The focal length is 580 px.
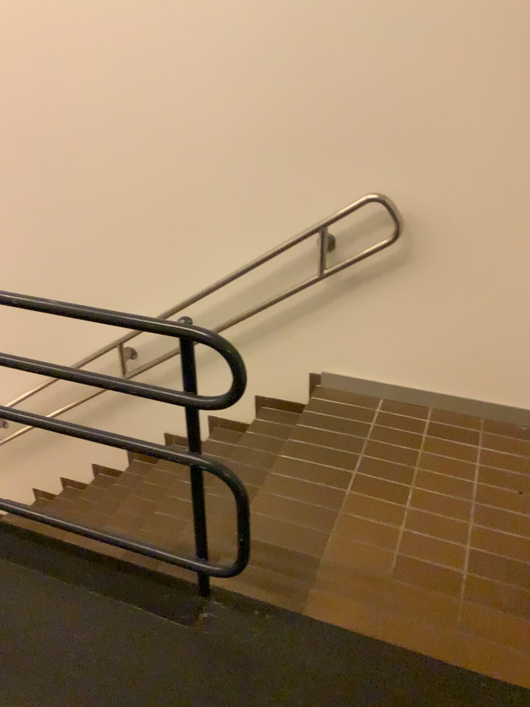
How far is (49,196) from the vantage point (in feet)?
8.98

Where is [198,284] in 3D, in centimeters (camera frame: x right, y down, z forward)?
(-30, -28, 269)

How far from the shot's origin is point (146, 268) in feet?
8.97

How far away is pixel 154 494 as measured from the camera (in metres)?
2.89

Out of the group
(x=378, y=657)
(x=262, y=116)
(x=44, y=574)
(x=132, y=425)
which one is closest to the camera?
(x=378, y=657)

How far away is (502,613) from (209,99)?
78.6 inches

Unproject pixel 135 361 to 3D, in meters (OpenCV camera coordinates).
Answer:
(-0.63, 0.08, 2.86)

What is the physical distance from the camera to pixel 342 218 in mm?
2266

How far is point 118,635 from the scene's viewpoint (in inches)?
62.4

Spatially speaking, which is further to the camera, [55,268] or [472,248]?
[55,268]

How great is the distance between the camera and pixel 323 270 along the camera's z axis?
2.41 m

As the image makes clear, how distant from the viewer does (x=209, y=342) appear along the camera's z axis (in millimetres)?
1195

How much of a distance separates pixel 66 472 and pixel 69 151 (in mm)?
2038

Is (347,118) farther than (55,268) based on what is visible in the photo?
No

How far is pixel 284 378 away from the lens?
8.95ft

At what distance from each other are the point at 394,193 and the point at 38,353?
210cm

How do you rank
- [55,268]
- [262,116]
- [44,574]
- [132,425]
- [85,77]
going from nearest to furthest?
[44,574] → [262,116] → [85,77] → [55,268] → [132,425]

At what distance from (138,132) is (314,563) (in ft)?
5.90

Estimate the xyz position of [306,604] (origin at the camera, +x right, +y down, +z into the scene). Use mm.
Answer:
(122, 740, 1670)

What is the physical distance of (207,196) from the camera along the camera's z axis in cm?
243

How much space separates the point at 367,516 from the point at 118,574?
32.3 inches

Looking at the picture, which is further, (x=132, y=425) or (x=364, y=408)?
(x=132, y=425)

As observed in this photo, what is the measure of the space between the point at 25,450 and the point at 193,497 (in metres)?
2.66
